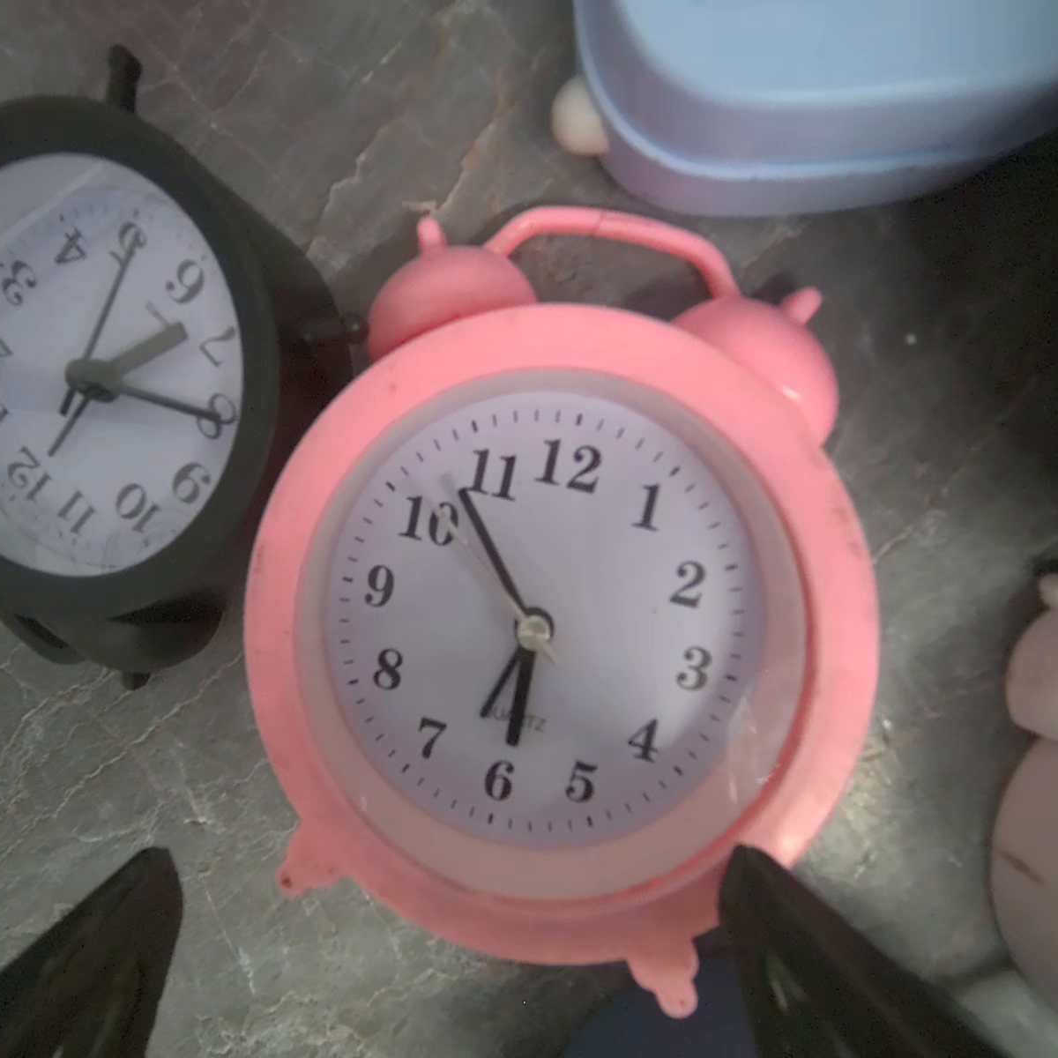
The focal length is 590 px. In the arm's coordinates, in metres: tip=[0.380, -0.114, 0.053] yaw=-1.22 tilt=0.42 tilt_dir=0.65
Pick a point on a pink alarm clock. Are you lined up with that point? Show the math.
Pink alarm clock: at (561, 585)
Going straight down, the gripper lands at: (478, 747)
Gap right in the picture ≈ 0.017 m
Gap up in the picture ≈ 0.042 m
Picture right, in the arm's axes = (cos(yaw), sin(yaw)) = (cos(-1.22), sin(-1.22)) = (0.344, -0.939)
Picture up, in the arm's axes = (-sin(yaw), cos(yaw)) = (0.939, 0.344)
Move = gap right × picture right + gap up × picture up = 0.017 × (0.344, -0.939) + 0.042 × (0.939, 0.344) = (0.045, -0.002) m
Target = tip + move = (0.380, -0.114) + (0.045, -0.002) = (0.425, -0.116) m
Distance to move = √(0.045² + (-0.002)²) = 0.045 m
Lined up (within 0.02 m)? 0.045 ≥ 0.02, so no
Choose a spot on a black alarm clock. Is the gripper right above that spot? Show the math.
Black alarm clock: at (97, 336)
Going straight down, the gripper lands at: (478, 747)
Gap right in the picture ≈ -0.067 m
Gap up in the picture ≈ 0.083 m
Picture right, in the arm's axes = (cos(yaw), sin(yaw)) = (cos(-1.22), sin(-1.22)) = (0.344, -0.939)
Picture up, in the arm's axes = (-sin(yaw), cos(yaw)) = (0.939, 0.344)
Move = gap right × picture right + gap up × picture up = -0.067 × (0.344, -0.939) + 0.083 × (0.939, 0.344) = (0.055, 0.091) m
Target = tip + move = (0.380, -0.114) + (0.055, 0.091) = (0.435, -0.023) m
Distance to move = √(0.055² + 0.091²) = 0.106 m
Lined up (within 0.02 m)? 0.106 ≥ 0.02, so no
